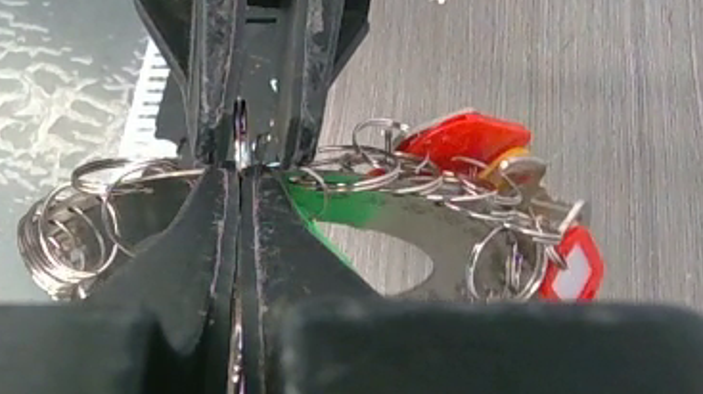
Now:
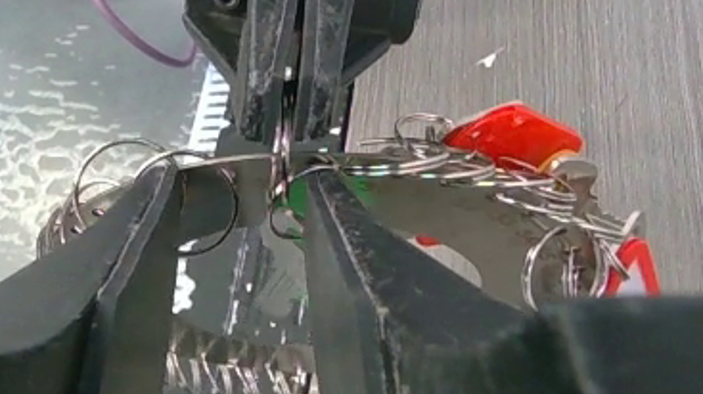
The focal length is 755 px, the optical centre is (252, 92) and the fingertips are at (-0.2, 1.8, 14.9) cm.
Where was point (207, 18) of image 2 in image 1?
[158, 0]
